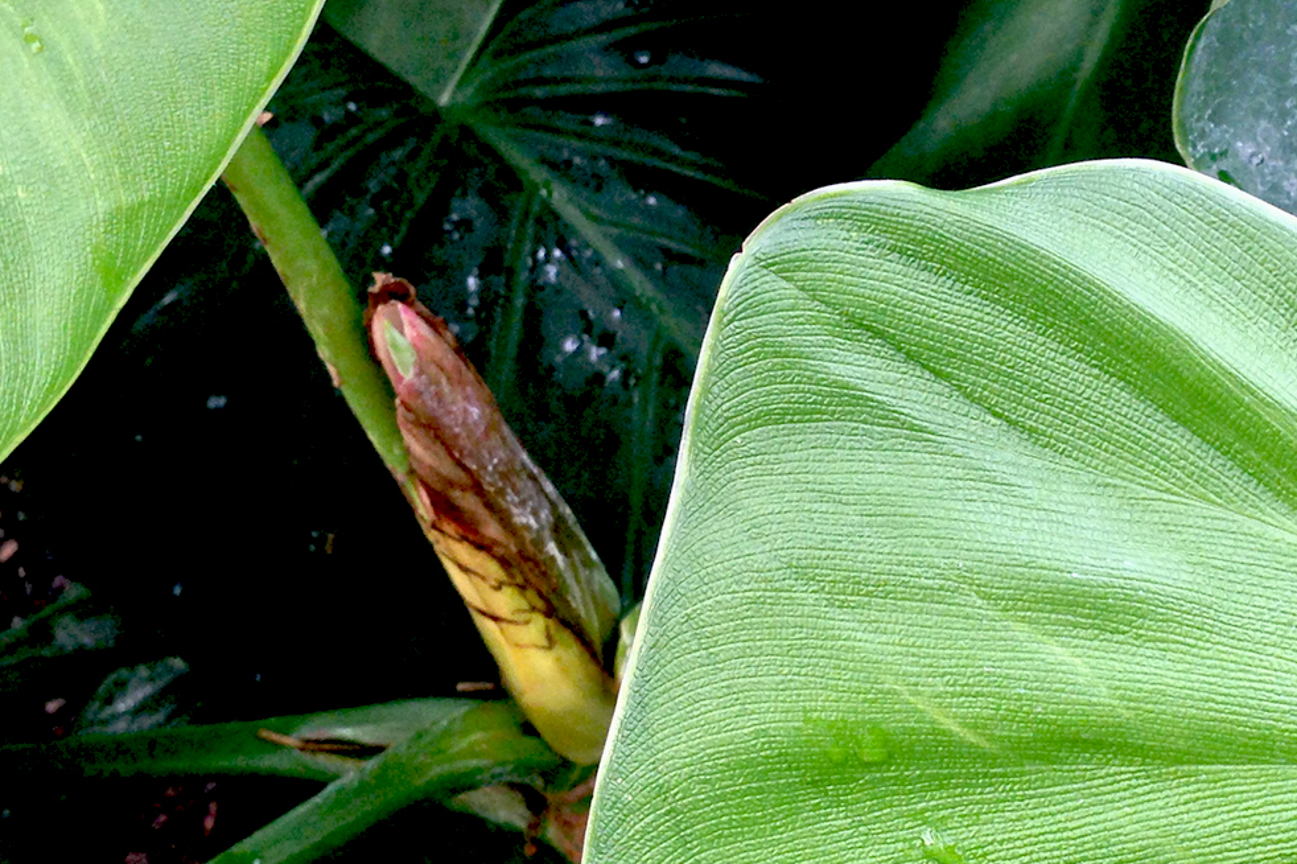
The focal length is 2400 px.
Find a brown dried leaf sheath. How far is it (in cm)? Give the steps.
Pixel: (499, 531)
Endpoints: (383, 275), (598, 753)
Size in the image = √((598 - 383)² + (753 - 275)²) = 524 px
Physical size ≈ 10.9 cm
Distance = focal length × physical size / size in the image = 2400 × 10.9 / 524 = 49.9 cm
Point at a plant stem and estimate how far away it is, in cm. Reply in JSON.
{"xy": [152, 753], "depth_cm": 58.0}
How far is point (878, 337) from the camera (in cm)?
35.5
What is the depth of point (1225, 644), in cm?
35.7
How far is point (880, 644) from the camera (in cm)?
34.8
